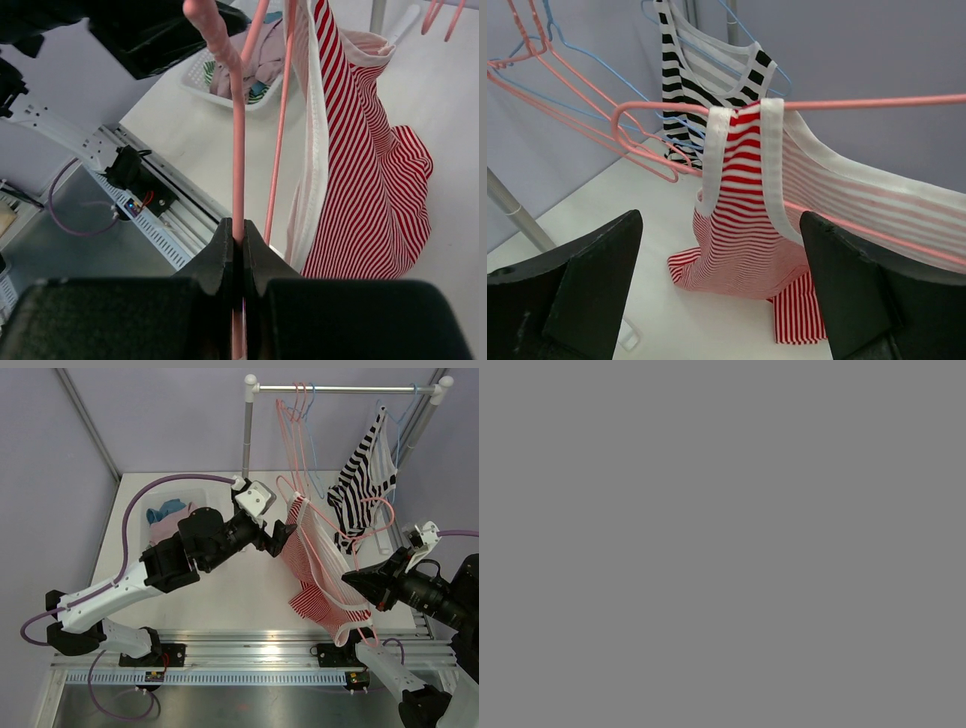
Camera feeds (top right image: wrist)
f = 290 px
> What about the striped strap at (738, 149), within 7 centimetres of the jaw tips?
Yes
